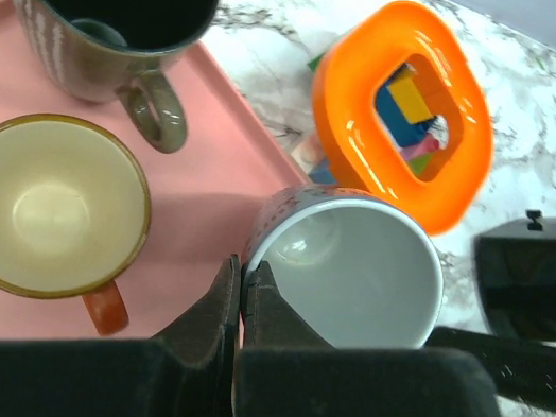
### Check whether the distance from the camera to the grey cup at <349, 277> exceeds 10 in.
No

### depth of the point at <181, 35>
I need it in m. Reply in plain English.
The camera is separated from the point at <181, 35> by 0.163 m.

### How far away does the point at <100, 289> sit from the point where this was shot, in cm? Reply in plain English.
In this image, the depth of the point at <100, 289> is roughly 15.0 cm.

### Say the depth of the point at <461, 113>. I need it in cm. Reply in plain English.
Relative to the camera, the point at <461, 113> sits at a depth of 26.8 cm.

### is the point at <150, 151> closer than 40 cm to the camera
Yes

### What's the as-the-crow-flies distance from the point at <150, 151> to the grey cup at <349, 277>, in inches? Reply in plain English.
The distance of the point at <150, 151> from the grey cup at <349, 277> is about 4.7 in.

